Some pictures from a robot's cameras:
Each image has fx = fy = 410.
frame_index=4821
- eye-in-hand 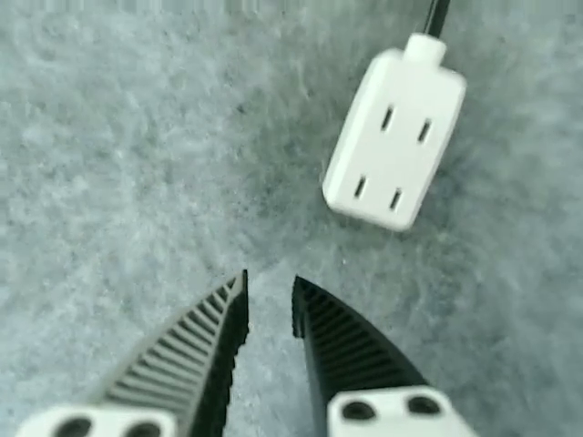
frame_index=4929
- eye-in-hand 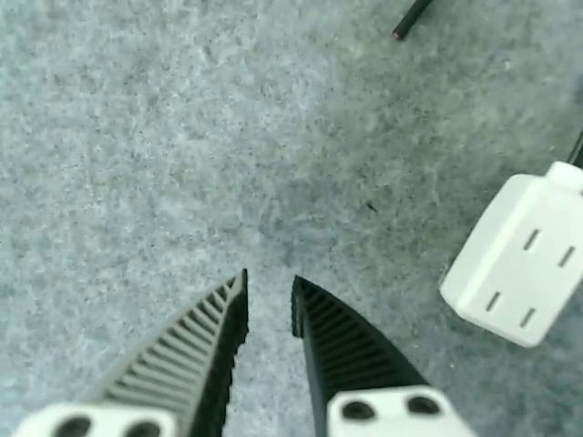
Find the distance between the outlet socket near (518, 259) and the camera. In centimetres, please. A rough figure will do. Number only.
11
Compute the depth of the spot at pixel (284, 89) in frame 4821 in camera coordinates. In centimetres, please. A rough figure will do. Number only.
12
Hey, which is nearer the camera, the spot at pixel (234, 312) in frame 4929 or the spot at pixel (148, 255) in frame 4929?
spot at pixel (234, 312) in frame 4929
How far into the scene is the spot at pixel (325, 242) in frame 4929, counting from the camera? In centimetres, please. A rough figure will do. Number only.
13
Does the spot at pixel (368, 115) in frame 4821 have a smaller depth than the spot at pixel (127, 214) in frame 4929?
Yes.
